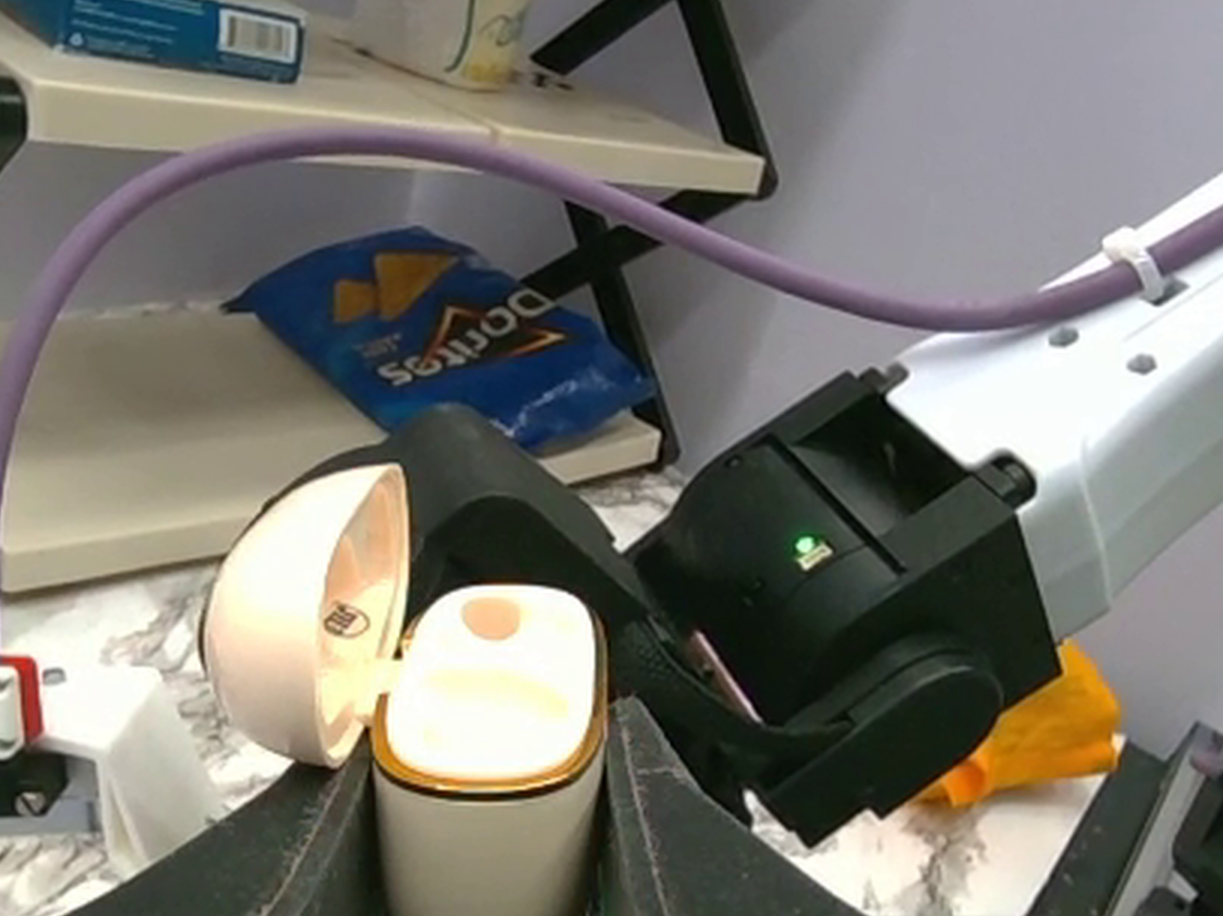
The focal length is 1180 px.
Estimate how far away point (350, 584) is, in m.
0.12
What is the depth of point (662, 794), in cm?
10.8
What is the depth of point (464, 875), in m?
0.11
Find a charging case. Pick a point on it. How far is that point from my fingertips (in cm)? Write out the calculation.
Where the fingertips would meet: pixel (501, 724), depth ≈ 14.9 cm
Charging case: pixel (479, 698), depth ≈ 11.9 cm
Forward = object depth − fingertip depth = 11.9 − 14.9 = -3.0 cm
Right of the fingertips ≈ -0.1 cm
Down from the fingertips ≈ -0.6 cm
Distance = √(forward² + right² + down²) = √((-3.0)² + (-0.1)² + (-0.6)²) = 3.1 cm
